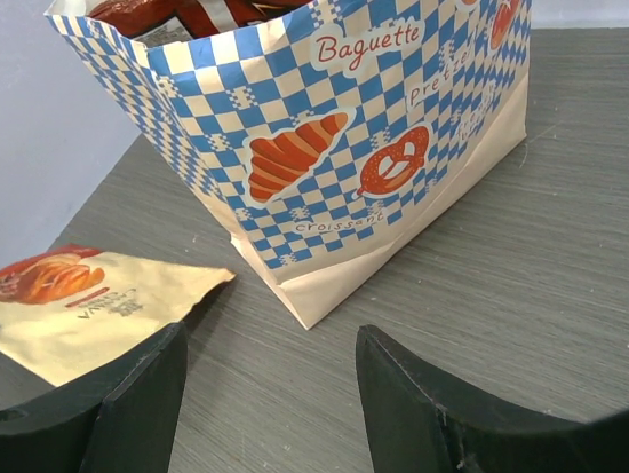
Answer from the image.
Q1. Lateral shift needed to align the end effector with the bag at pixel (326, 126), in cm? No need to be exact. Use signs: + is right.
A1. 3

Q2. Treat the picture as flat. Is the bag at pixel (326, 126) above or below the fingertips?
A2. above

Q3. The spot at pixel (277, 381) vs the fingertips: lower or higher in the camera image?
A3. lower

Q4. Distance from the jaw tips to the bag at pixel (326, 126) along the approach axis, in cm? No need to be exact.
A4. 13

